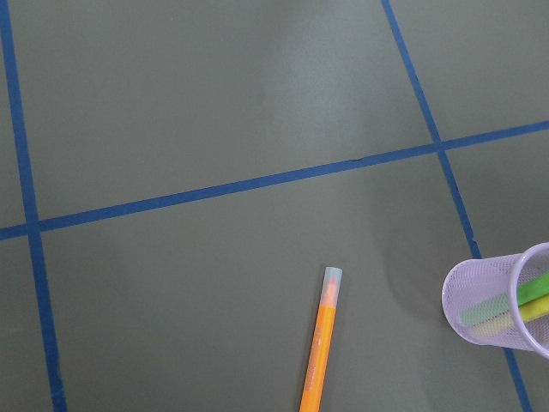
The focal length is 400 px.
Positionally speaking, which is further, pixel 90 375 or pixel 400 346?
pixel 400 346

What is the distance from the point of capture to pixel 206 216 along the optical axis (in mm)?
370

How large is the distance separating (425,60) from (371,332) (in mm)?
306

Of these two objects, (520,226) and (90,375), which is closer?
(90,375)

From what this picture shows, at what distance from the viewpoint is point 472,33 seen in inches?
18.59

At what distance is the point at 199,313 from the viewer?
0.350 meters

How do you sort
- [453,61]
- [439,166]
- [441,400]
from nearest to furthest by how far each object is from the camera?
1. [441,400]
2. [439,166]
3. [453,61]

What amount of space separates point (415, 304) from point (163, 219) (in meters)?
0.253

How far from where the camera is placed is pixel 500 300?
31.9 cm

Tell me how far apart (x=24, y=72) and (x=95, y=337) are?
0.253 m

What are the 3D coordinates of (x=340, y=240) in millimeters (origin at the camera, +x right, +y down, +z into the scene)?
(64, 32, 387)

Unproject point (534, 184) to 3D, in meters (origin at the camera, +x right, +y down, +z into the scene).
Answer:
(0.289, -0.026, 0.440)

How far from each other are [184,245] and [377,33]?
31.6cm

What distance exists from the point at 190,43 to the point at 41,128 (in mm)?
164

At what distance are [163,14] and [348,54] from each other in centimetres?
20.0

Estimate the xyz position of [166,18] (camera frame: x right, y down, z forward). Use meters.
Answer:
(-0.111, -0.194, 0.408)

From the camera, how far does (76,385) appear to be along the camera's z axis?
32.2cm

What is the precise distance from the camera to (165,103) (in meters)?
0.388

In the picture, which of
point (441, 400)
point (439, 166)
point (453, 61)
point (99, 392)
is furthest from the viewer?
point (453, 61)

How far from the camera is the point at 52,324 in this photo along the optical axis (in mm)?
328

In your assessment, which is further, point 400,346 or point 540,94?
point 540,94

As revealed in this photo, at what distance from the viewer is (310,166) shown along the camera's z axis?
400 mm

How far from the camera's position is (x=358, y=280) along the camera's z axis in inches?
15.03
